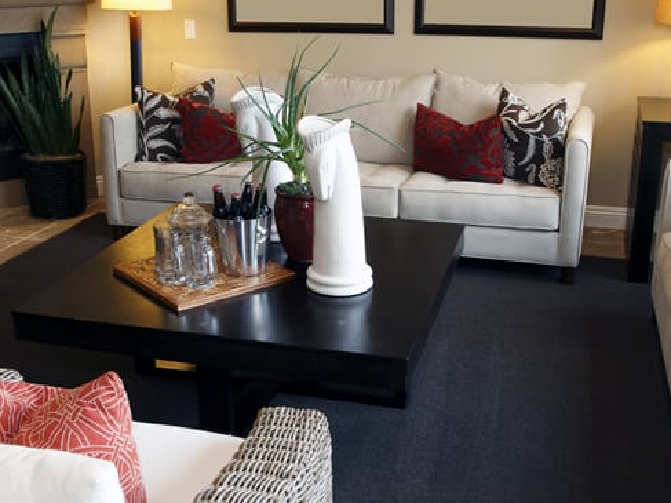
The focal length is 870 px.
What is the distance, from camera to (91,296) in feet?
8.68

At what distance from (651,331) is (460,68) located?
1.95m

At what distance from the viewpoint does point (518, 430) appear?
2.84m

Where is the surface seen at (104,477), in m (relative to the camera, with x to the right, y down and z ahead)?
(-0.31, 0.30, 1.15)

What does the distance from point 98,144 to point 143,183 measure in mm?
1157

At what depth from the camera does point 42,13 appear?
5.06 m

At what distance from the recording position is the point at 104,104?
5.46m

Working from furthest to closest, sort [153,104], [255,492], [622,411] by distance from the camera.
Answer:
1. [153,104]
2. [622,411]
3. [255,492]

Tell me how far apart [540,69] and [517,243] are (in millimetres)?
1177

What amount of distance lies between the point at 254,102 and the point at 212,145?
1.80 meters

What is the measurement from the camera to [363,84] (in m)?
4.69

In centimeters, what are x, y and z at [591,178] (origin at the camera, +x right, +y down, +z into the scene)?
(140, -40, 486)

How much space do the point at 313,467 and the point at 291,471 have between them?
0.06m

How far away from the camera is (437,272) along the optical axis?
2.87 meters

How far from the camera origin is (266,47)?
5222 millimetres

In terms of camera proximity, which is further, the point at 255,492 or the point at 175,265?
the point at 175,265

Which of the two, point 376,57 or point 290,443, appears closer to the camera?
point 290,443

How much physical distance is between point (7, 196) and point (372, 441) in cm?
343

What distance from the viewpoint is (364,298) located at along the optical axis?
2.63 meters

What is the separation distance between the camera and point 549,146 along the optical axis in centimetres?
414

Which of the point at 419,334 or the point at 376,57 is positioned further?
the point at 376,57

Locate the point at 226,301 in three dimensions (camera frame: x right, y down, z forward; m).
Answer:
(-0.32, 0.15, 2.60)

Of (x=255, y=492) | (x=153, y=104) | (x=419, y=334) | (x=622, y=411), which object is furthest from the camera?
(x=153, y=104)
